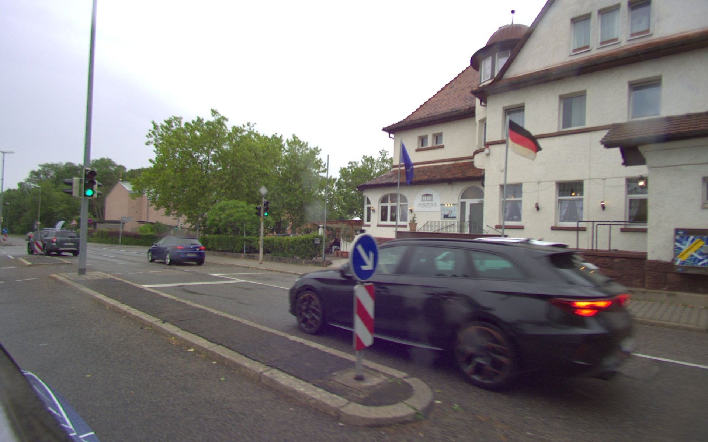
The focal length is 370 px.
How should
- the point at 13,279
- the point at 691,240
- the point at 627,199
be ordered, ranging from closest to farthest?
1. the point at 691,240
2. the point at 13,279
3. the point at 627,199

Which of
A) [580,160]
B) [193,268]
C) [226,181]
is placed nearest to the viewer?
[580,160]

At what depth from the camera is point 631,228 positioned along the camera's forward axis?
1344cm

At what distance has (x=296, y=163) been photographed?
3899 cm

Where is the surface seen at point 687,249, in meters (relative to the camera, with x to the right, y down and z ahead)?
(7.85, 0.67, 8.52)

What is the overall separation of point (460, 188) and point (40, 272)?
59.4 ft

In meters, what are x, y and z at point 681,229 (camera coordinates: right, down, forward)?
(8.00, 0.22, 8.84)

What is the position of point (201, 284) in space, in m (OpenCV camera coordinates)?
(-4.55, 1.94, 11.38)

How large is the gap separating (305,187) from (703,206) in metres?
30.9

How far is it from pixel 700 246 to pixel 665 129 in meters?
2.89

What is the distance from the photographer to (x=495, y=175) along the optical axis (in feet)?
55.1

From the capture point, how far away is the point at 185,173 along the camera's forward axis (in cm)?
3153

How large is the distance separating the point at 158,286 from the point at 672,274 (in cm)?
1344

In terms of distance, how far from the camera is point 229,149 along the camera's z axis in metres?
32.8

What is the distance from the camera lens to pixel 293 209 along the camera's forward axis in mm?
34531

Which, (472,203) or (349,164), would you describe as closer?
(472,203)

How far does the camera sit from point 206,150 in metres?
27.8

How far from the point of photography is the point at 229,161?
101 ft

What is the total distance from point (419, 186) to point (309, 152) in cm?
1870

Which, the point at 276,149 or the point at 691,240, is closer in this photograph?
the point at 691,240

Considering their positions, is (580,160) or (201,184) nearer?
(580,160)

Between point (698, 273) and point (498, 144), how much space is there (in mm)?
9491

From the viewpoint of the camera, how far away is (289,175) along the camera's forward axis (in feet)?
127
